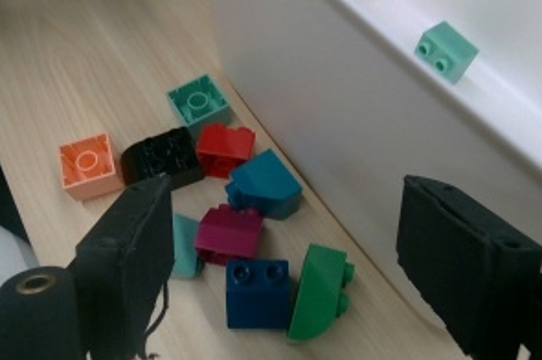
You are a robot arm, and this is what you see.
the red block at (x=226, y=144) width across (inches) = 1.3
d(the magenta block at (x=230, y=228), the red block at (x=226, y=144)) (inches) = 2.0
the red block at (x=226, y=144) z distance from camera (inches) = 9.2
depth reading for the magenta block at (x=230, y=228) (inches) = 8.2
